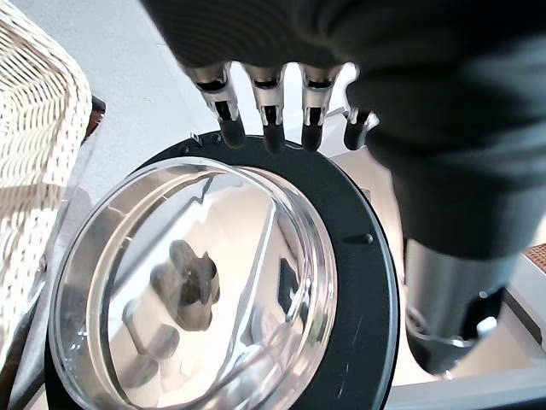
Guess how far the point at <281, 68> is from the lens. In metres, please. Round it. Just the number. 0.12
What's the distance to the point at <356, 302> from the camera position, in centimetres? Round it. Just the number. 25
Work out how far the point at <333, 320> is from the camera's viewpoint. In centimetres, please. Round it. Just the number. 25
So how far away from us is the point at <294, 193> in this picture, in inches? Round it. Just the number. 12
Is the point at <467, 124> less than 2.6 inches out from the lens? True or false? true
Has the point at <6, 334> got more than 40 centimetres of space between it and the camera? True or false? false
